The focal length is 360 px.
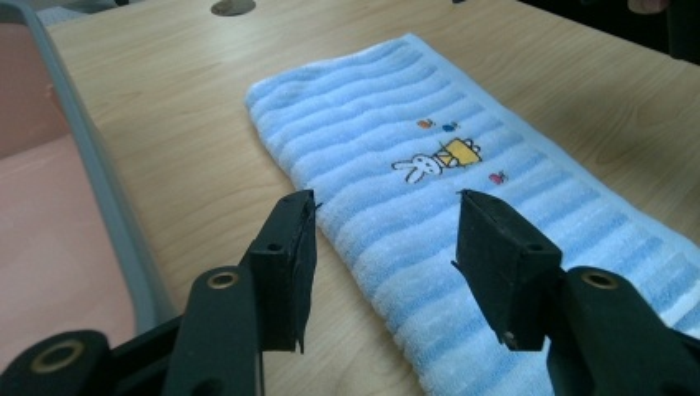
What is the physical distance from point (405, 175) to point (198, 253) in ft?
0.397

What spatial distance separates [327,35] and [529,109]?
0.651 ft

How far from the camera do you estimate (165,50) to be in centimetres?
33.4

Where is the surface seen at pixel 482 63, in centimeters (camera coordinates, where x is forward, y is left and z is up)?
(30.9, -11.5, 11.7)

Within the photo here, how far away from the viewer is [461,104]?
25.0 cm

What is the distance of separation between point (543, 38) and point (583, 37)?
38 mm

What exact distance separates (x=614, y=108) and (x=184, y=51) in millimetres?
366

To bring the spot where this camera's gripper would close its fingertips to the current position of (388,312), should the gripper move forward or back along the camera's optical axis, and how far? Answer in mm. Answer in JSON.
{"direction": "forward", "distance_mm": 41}

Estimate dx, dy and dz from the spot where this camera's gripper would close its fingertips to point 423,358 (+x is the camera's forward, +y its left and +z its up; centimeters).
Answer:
(3.0, -2.0, -5.7)

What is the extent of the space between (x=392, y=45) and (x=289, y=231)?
0.253 metres

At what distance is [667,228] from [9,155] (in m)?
0.396

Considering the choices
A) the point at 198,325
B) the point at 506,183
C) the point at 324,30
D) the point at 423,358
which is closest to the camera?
the point at 198,325

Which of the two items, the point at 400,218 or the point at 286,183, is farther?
the point at 286,183

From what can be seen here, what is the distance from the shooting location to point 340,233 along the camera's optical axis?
0.179 metres

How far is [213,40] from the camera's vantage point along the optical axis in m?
0.345

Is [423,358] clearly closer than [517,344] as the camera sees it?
No

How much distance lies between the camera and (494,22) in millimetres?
360

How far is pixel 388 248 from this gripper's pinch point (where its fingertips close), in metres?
0.060

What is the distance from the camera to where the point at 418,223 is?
0.183 metres

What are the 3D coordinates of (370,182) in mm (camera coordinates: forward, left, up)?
(198, -11, 9)

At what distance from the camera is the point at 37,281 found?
181 mm

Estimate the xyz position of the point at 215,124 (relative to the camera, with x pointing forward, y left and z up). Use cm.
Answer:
(26.2, 9.9, 5.4)

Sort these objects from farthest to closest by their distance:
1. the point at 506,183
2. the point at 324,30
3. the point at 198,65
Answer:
the point at 324,30 > the point at 198,65 > the point at 506,183

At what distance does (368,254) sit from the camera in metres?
0.169

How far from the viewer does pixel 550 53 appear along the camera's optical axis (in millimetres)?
319

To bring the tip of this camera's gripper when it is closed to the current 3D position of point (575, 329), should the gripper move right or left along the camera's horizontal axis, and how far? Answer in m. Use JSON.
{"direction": "right", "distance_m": 0.029}

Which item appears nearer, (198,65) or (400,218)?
(400,218)
